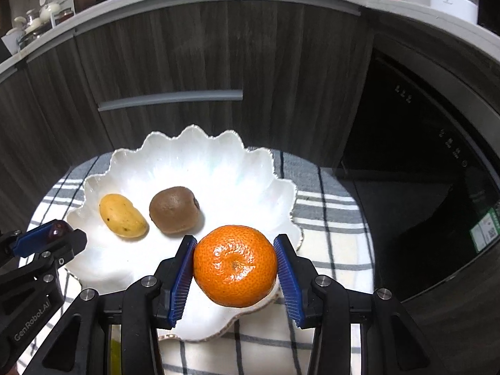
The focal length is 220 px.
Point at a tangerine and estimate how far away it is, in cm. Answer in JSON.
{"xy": [234, 260], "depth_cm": 9.6}
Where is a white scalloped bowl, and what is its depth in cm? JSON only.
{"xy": [234, 183], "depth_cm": 30.1}
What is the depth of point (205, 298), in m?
0.212
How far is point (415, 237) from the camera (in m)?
0.380
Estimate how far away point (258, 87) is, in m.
0.654
